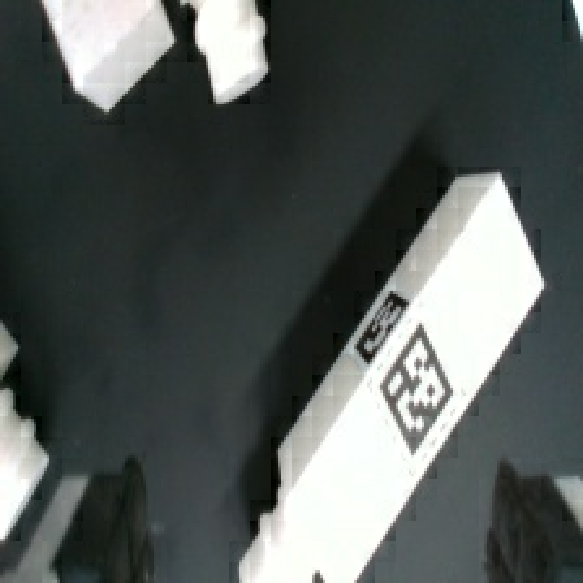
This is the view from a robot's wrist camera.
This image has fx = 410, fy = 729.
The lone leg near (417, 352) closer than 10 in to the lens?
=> yes
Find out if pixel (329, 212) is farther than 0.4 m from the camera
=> no
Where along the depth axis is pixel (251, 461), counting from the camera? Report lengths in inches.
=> about 6.8 in
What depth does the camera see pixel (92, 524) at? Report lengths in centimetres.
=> about 6.9 cm
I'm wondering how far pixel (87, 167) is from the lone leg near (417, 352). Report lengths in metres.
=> about 0.129 m
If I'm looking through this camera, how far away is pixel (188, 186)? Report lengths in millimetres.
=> about 162 mm
